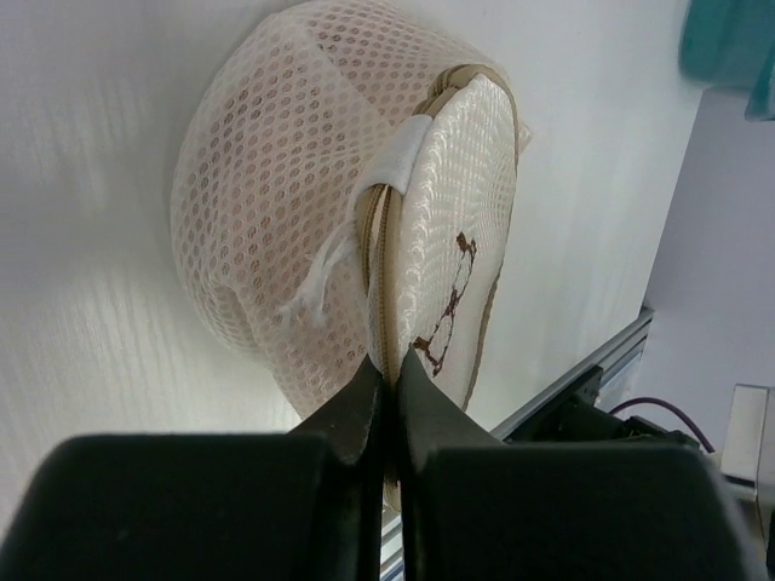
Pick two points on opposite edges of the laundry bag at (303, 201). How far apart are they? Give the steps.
Physical span ≈ 12.9 cm
Edge pixels: (175, 177), (505, 241)
Span in the image = sqrt((505 - 175)^2 + (241 - 177)^2) = 336 px
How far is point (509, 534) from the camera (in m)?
0.03
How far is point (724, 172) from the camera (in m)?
0.62
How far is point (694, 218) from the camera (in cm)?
65.6
